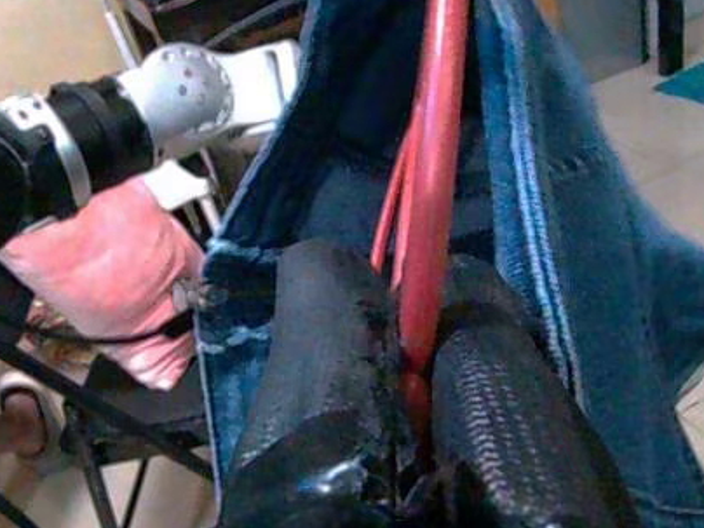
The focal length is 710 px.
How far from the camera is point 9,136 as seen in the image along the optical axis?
0.33 meters

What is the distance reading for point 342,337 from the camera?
68 millimetres

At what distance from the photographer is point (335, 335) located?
0.223ft

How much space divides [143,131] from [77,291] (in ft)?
1.85

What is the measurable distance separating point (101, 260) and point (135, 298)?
6.6cm

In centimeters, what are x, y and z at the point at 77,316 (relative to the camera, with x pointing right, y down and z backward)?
(-35.3, 6.7, -89.4)

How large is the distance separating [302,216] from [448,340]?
0.411 ft

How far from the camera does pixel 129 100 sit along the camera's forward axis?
369 mm

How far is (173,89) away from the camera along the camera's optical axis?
0.38 meters

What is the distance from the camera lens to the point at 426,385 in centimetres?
7.1

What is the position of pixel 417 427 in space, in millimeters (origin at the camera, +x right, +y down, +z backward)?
(6, 16, -68)

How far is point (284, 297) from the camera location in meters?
0.08

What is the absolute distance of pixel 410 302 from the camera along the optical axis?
73mm

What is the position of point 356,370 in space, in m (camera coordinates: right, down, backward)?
(0.000, 0.010, -0.064)

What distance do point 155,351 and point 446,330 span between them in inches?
33.61

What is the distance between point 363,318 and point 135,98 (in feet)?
1.10

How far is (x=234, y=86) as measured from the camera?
0.41 metres
